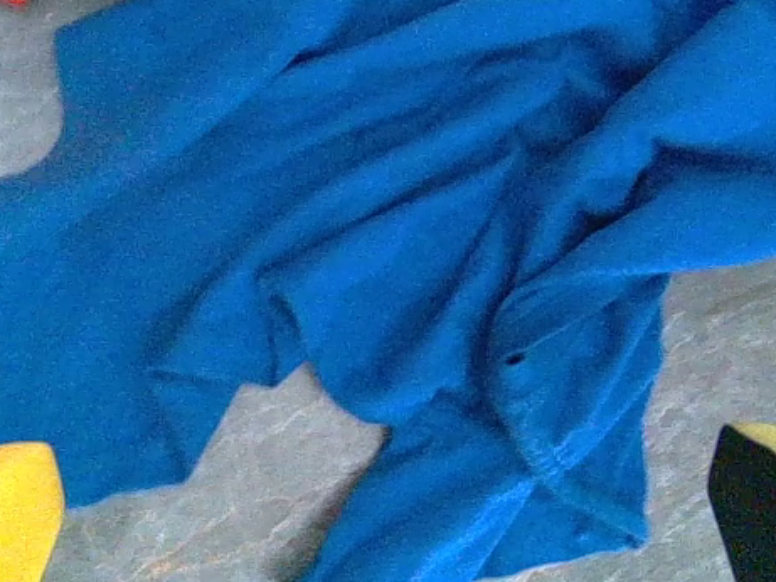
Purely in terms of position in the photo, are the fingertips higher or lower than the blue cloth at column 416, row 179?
In the photo, the fingertips appear lower than the blue cloth at column 416, row 179.
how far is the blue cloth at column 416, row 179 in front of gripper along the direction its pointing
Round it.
0.21 metres in the pointing direction.
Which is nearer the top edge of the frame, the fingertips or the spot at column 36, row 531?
The fingertips are closer to the top edge than the spot at column 36, row 531.
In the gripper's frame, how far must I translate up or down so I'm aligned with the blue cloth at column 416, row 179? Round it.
It's 0.05 metres down.
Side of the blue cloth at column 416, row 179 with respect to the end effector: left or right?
I'd say right.
